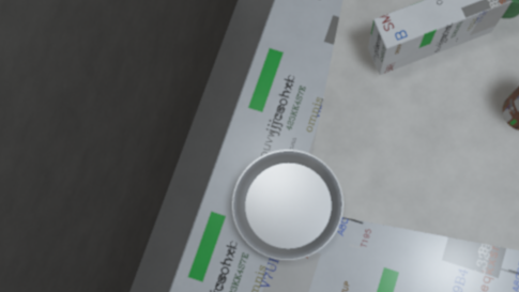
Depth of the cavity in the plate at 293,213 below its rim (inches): 0.5in
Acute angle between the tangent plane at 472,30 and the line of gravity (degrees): 0°
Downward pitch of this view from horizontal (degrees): 77°
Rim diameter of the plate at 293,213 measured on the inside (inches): 5.4in
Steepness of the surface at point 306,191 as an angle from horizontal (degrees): 0°
